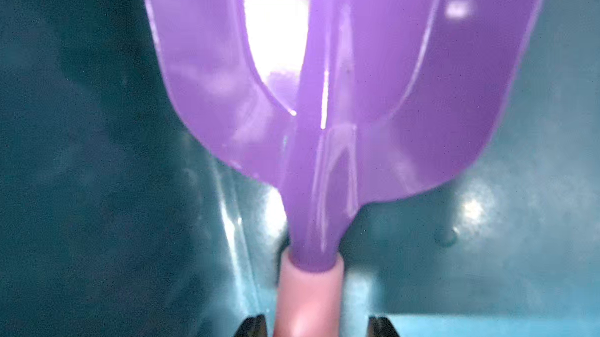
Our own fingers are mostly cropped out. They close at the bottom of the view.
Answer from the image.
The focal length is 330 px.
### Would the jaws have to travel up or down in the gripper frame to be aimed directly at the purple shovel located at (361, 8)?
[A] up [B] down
[A] up

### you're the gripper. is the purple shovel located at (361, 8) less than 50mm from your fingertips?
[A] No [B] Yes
[A] No

